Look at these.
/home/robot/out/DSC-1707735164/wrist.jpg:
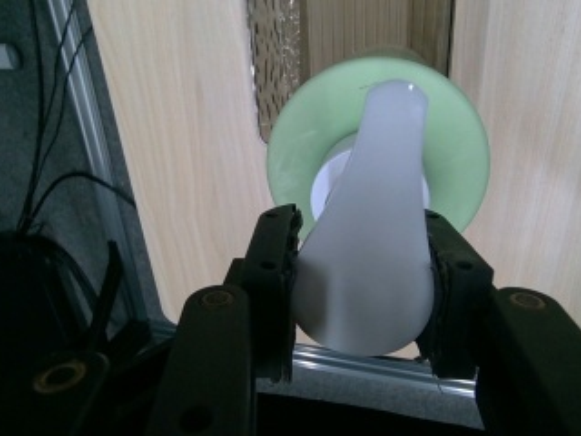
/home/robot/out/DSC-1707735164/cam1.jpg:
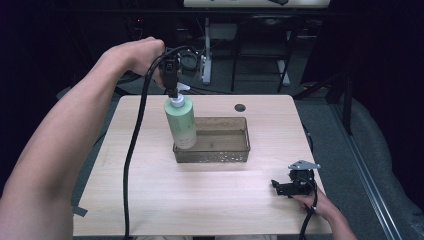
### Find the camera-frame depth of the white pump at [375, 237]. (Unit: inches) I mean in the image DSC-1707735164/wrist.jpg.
3.4 in

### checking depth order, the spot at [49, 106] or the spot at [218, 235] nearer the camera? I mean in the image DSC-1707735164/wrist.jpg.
the spot at [218, 235]

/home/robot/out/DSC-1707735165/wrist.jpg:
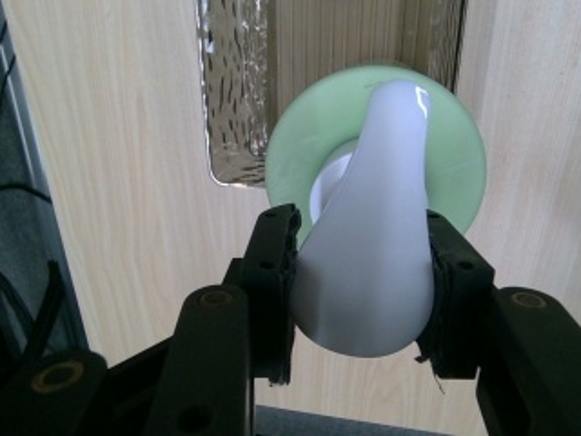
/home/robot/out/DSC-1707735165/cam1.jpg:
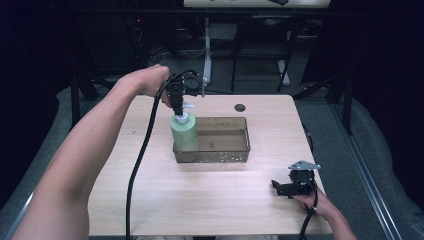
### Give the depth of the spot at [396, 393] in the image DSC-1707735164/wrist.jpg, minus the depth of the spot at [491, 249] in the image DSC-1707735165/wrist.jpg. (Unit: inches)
39.5 in

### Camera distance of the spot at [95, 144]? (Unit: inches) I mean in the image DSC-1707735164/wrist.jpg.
51.5 in

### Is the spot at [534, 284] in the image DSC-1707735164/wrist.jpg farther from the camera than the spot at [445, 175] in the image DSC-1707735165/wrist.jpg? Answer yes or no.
yes

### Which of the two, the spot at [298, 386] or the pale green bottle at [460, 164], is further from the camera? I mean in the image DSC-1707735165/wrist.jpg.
the spot at [298, 386]

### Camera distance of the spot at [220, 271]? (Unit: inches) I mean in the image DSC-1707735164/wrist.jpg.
20.9 in

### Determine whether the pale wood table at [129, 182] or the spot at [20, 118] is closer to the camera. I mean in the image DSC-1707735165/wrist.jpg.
the pale wood table at [129, 182]

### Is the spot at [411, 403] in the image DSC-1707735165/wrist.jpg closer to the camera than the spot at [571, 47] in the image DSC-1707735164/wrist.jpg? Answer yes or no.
no

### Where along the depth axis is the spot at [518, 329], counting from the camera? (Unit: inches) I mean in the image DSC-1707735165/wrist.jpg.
2.4 in

